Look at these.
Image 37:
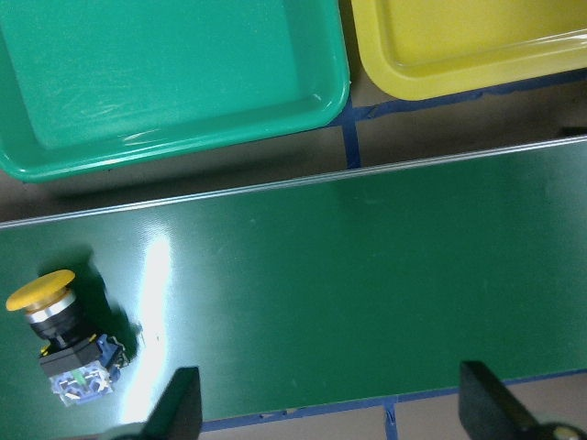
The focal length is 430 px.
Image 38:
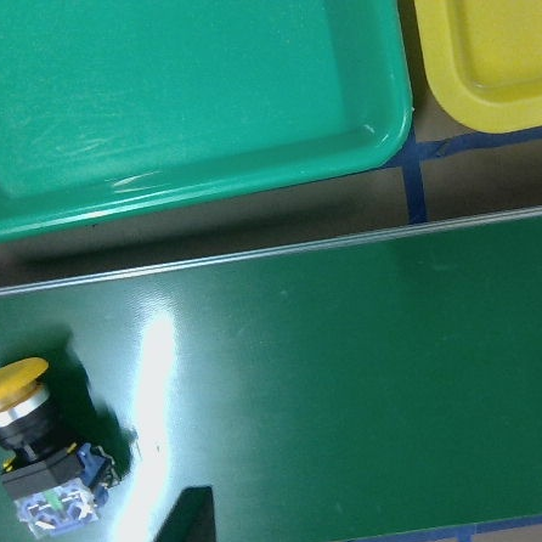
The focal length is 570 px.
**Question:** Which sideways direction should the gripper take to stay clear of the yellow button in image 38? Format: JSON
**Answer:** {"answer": "right"}

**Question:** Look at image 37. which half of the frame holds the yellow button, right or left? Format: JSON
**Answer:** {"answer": "left"}

